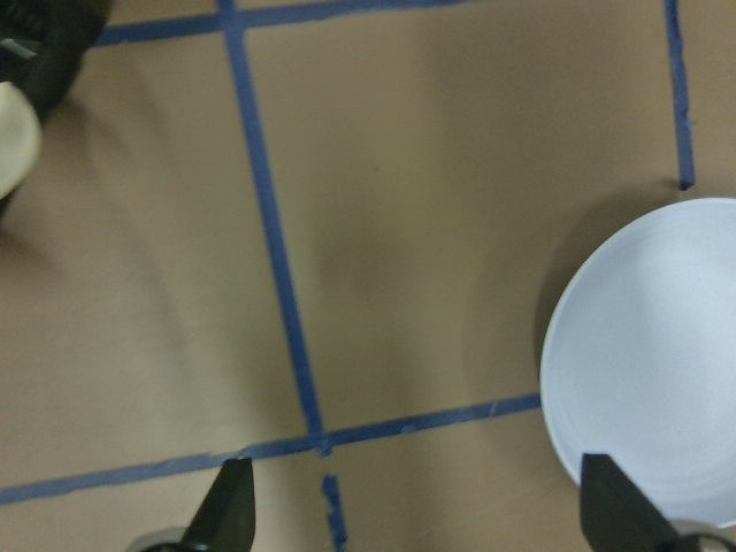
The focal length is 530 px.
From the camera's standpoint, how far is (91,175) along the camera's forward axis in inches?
11.16

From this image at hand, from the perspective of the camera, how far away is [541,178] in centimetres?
30.9

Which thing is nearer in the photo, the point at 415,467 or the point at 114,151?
the point at 114,151

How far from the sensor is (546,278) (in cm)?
31.7

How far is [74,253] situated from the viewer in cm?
28.7

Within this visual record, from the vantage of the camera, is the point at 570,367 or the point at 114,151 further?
the point at 570,367

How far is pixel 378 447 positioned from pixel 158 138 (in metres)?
0.215

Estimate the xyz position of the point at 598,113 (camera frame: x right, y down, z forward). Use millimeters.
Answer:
(131, -95, 308)

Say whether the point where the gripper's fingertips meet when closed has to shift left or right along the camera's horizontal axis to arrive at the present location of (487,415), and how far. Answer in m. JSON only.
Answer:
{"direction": "right", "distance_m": 0.058}

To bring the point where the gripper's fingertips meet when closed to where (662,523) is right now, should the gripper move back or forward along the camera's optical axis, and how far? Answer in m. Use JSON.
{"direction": "back", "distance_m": 0.049}

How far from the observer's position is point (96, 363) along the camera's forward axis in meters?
0.296

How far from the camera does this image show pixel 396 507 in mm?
325

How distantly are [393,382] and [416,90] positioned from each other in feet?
0.549

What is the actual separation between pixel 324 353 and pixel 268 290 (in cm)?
4.9

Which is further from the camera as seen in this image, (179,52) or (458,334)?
(458,334)

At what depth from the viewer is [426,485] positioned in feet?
1.068

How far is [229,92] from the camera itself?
11.26 inches

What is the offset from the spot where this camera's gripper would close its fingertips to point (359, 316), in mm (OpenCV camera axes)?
(-19, -35, 148)

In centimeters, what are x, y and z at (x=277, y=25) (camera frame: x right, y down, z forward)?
(-5.0, -13.5, 28.4)

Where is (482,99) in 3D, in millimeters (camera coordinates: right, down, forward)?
(63, -101, 300)

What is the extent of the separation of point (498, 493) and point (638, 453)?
0.302ft

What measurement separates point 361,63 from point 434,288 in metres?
0.131

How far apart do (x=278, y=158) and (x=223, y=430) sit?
0.521 ft

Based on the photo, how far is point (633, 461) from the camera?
0.333 m

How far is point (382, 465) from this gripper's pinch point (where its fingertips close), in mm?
170
